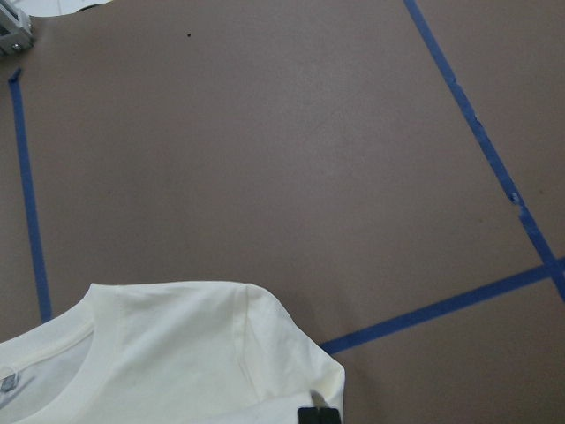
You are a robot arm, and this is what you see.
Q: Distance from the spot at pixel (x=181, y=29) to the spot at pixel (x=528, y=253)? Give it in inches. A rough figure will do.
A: About 15 in.
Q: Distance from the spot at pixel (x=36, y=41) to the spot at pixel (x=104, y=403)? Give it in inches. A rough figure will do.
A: About 14 in.
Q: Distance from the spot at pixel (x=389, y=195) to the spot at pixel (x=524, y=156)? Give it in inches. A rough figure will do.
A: About 5 in.
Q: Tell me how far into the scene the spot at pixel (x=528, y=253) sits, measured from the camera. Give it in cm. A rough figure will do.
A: About 32 cm.
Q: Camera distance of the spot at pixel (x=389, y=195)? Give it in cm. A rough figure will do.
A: About 34 cm.
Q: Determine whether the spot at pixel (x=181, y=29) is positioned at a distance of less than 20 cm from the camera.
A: No.
